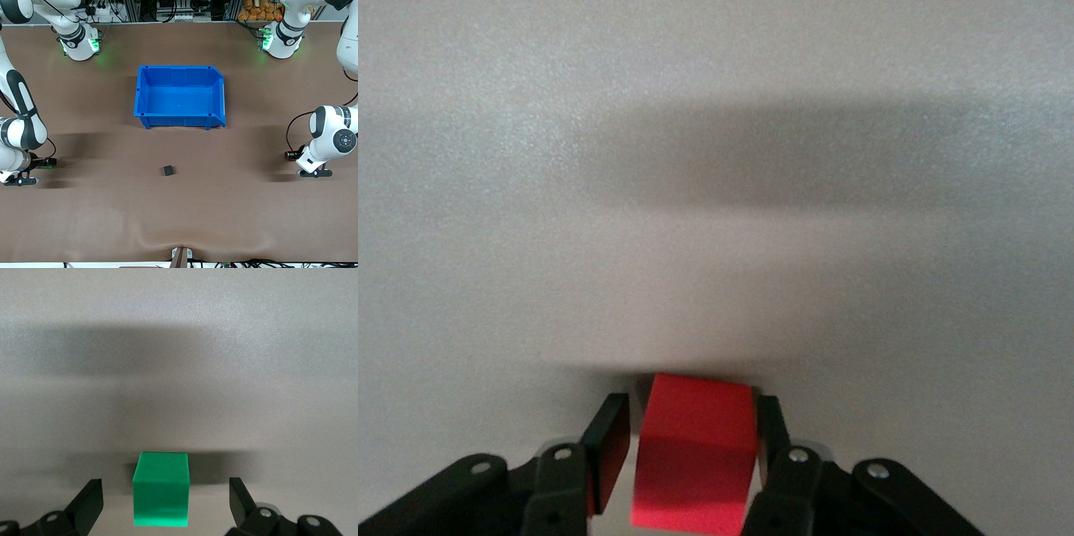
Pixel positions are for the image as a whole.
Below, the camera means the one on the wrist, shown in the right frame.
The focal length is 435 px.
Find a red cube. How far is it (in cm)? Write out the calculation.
Pixel: (697, 454)
Edge pixels: (638, 448), (754, 461)
Span in the image = sqrt((754 - 638)**2 + (461 - 448)**2) = 117 px
Actual span ~ 3.6 cm
Depth = focal length * actual span / span in the image = 435 * 3.6 / 117 = 13.4 cm
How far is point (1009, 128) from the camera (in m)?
0.129
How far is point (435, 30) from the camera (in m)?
0.124
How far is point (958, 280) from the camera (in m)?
0.141
